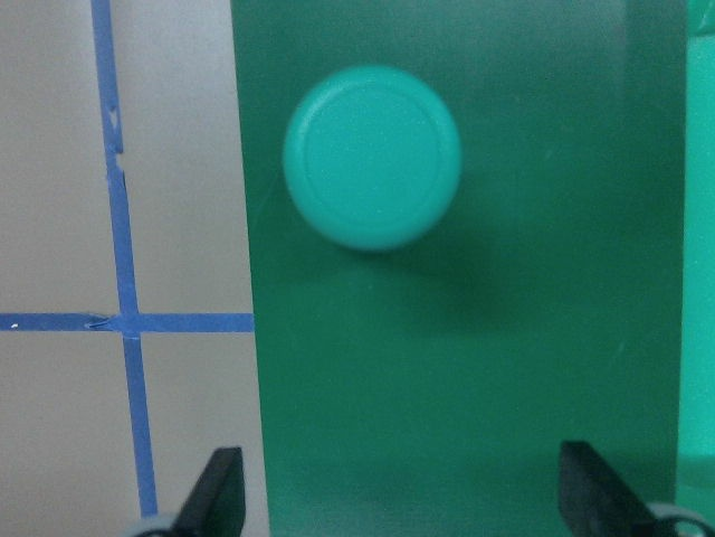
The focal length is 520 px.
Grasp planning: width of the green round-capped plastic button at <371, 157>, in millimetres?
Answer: 52 millimetres.
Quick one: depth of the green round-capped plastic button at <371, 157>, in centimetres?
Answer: 14.7 centimetres.
